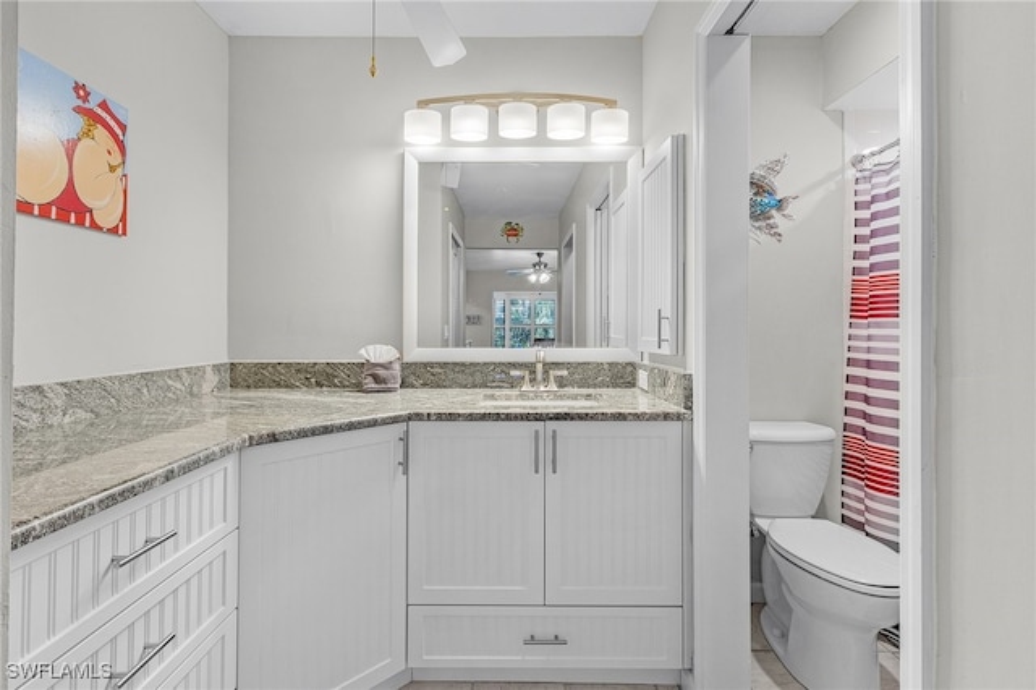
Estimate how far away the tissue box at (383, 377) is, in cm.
264.6
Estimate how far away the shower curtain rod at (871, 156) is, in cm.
261.4
